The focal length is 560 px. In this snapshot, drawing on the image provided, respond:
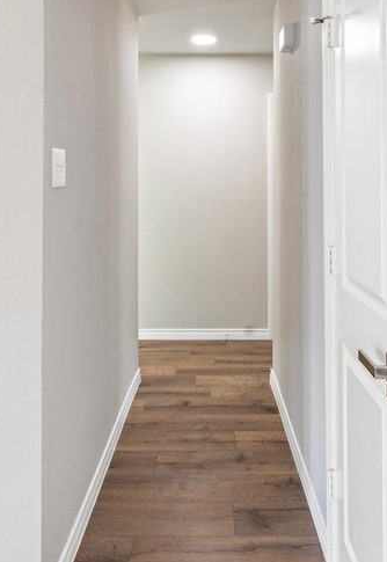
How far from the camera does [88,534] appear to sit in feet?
7.27

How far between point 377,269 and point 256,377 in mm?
2717

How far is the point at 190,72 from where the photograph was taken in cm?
461

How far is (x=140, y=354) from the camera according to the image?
453 cm

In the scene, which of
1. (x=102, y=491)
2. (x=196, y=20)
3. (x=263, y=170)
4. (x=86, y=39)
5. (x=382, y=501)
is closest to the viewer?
(x=382, y=501)

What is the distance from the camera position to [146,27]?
377 centimetres

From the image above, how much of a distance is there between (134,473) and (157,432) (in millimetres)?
434

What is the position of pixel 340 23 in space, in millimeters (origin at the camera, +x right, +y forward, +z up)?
(436, 1578, 763)

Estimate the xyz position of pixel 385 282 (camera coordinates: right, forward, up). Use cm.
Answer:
(43, 127, 0)

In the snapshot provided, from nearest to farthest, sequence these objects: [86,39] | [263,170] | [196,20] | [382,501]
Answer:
[382,501]
[86,39]
[196,20]
[263,170]

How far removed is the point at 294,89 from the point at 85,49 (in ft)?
3.28

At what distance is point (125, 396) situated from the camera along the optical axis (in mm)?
3314

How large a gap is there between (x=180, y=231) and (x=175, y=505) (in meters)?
2.74

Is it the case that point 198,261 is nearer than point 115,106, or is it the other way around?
point 115,106

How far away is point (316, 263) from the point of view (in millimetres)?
2106

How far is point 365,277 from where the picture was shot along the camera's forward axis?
56.4 inches

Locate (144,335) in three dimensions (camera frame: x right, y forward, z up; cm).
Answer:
(-41, 493, -44)

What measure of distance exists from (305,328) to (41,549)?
4.17 feet

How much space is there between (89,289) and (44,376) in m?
0.61

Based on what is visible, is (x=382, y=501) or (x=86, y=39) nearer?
(x=382, y=501)

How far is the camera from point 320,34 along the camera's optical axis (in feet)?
6.24

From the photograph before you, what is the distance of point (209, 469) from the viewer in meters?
2.68

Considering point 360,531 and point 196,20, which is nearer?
point 360,531
